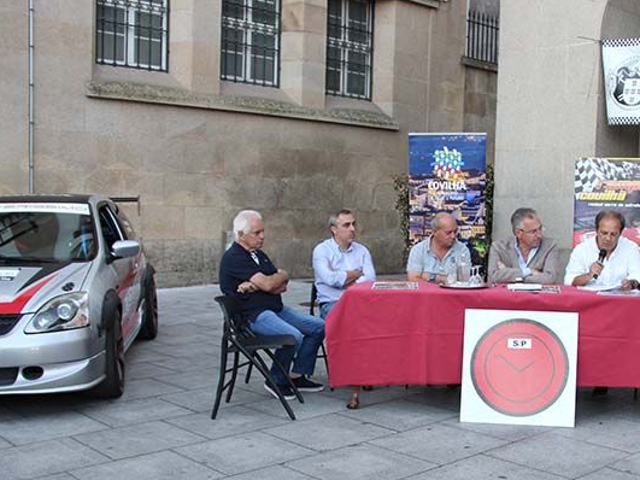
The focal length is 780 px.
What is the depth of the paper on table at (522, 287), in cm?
585.9
